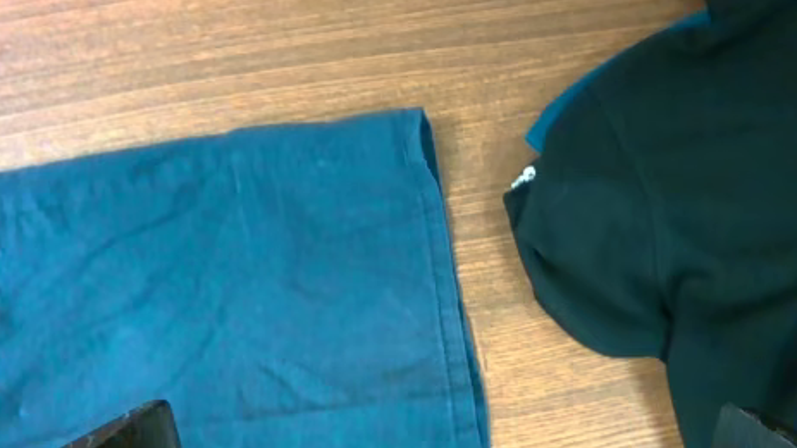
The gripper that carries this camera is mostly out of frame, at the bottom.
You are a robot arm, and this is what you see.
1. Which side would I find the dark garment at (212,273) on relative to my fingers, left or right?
left
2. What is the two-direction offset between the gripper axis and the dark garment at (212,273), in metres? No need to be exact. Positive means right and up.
[-0.14, -0.08]
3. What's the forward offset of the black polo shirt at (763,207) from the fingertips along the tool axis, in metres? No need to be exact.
0.21
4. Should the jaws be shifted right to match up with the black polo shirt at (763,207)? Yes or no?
yes
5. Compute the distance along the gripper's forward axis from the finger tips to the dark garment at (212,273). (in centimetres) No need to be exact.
20
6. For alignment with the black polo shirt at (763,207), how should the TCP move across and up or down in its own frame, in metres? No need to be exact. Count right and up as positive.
[0.17, -0.05]
